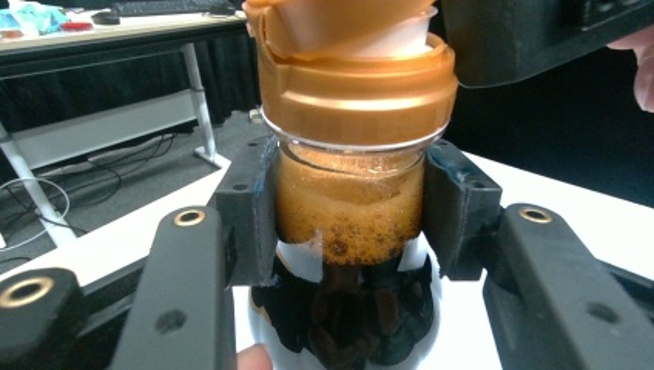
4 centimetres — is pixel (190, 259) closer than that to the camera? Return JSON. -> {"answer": false}
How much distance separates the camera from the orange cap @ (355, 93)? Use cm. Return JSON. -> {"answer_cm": 7.1}
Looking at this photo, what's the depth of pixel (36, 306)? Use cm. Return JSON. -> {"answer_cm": 5.9}
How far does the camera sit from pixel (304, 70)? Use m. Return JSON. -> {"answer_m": 0.070}
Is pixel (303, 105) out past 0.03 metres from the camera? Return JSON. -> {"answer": true}
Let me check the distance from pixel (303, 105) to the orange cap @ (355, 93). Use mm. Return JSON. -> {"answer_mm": 12}
